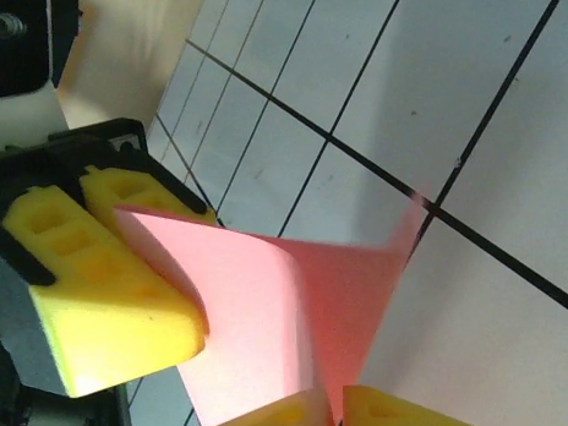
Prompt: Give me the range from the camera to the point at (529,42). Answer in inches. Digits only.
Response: 7.0

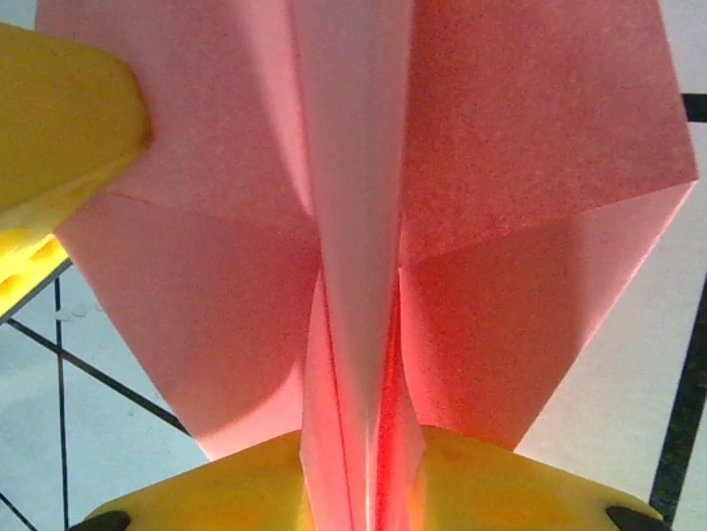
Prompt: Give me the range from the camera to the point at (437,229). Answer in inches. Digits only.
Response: 3.3

